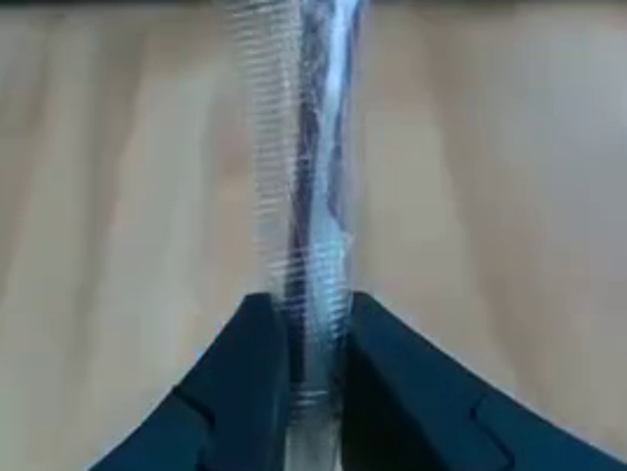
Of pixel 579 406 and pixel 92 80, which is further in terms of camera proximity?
pixel 92 80

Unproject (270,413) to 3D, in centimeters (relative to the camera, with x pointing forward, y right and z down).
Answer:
(7.0, -0.4, 1.6)

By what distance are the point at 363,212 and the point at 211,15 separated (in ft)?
0.695

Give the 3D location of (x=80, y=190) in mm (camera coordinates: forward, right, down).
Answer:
(399, -125, -24)

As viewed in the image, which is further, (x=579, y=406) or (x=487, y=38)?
(x=487, y=38)

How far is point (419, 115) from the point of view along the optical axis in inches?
17.65

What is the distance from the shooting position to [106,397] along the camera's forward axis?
12.33 inches

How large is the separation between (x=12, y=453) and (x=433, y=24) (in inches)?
14.75

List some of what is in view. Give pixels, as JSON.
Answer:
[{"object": "clear wrapper", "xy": [302, 94]}]

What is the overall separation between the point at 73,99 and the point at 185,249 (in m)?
0.147

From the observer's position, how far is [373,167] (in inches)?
16.42

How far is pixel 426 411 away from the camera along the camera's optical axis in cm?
7.3

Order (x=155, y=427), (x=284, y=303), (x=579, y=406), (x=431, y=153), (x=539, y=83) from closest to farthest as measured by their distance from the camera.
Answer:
(x=155, y=427) → (x=284, y=303) → (x=579, y=406) → (x=431, y=153) → (x=539, y=83)

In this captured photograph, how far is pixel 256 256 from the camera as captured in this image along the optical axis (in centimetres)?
37.2

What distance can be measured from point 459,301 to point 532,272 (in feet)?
0.132

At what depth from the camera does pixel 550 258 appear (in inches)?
14.76

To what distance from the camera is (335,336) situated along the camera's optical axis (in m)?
0.097

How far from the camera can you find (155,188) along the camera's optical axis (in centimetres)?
40.1
